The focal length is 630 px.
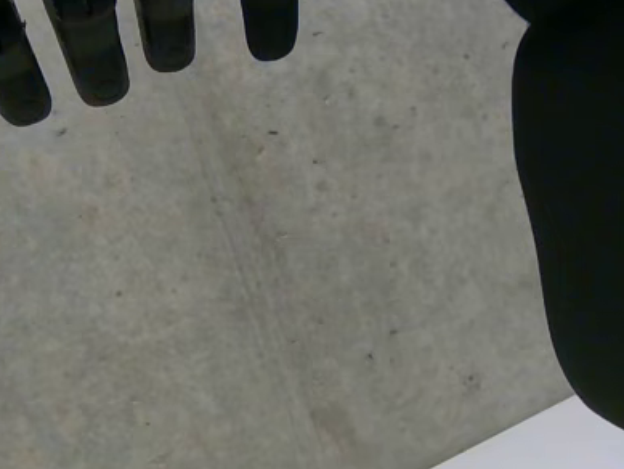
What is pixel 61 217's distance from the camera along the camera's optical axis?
2.045 ft

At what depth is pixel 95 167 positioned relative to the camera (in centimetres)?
63.7

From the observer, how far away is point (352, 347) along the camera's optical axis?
71.4cm

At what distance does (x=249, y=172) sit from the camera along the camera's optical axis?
27.09 inches

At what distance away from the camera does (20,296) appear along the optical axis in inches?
23.84

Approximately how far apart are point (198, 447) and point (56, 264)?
0.787 feet

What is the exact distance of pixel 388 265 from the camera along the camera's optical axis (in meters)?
0.735

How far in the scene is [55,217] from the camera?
62.1 cm

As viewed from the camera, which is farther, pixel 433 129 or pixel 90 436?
pixel 433 129

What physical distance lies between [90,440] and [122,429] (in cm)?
3.3

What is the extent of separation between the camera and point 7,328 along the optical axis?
1.967ft

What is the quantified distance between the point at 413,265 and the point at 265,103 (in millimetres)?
251

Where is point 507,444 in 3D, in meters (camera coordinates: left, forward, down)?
(-0.231, 0.734, 0.247)

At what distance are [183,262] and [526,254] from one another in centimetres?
42.7

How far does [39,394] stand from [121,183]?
226 millimetres

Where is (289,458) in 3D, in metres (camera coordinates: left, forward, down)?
(0.025, 0.682, 0.248)

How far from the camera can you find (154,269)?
0.649 m

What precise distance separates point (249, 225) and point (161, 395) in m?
0.203

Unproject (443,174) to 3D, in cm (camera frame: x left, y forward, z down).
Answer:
(-15.6, 76.5, -7.1)

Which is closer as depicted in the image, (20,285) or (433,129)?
(20,285)
